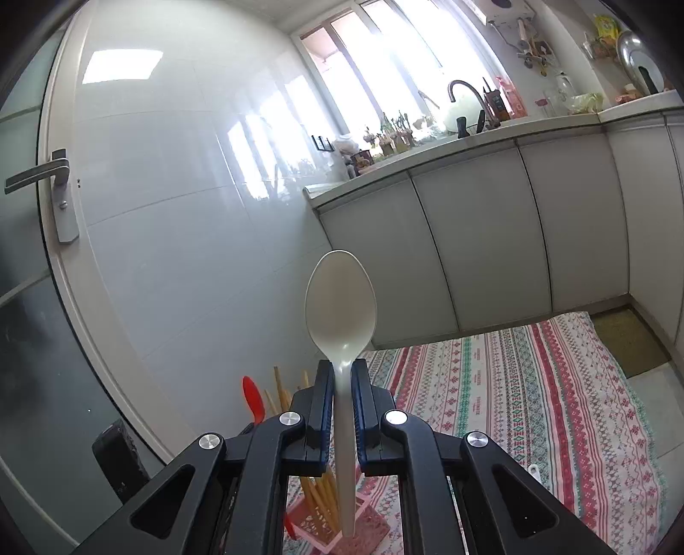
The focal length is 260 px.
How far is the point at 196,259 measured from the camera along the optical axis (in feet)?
1.831

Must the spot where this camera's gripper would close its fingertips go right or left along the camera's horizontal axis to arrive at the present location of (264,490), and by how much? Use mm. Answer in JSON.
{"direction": "left", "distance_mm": 20}

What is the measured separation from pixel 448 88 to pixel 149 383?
1.396 m

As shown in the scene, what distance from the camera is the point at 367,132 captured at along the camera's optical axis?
131.0 cm

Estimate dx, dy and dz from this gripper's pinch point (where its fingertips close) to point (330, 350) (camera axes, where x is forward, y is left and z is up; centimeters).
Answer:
(0.3, 0.8, 1.1)

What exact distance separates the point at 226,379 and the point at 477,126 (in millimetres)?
1117

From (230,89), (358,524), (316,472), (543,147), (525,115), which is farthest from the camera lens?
(525,115)

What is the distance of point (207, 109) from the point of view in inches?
24.01

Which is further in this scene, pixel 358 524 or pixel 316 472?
pixel 358 524

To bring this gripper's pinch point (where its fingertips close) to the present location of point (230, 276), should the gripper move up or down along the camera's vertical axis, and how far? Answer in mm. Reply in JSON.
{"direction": "up", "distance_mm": 99}

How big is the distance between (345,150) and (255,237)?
3.128 ft

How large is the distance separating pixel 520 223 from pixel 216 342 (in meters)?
0.984

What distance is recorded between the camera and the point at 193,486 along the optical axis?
45 mm

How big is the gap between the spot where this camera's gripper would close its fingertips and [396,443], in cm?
6.1

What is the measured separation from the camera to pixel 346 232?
1016 mm

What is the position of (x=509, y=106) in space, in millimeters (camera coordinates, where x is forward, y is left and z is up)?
(902, -889, 1038)

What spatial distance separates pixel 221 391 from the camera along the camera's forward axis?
547 mm

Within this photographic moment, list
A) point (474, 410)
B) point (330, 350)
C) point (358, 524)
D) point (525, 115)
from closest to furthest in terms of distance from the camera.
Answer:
point (330, 350)
point (358, 524)
point (474, 410)
point (525, 115)

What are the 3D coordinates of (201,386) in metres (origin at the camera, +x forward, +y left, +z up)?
(0.508, 0.318, -0.194)

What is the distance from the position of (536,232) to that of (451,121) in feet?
2.173

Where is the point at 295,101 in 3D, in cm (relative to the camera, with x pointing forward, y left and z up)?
(107.0, 25.0, 103.7)

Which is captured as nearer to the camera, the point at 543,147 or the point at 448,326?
the point at 543,147

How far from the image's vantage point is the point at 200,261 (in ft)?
1.860

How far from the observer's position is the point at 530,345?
429 millimetres

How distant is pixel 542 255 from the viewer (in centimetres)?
72.7

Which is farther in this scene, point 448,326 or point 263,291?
point 448,326

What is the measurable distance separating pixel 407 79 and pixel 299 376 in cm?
170.2
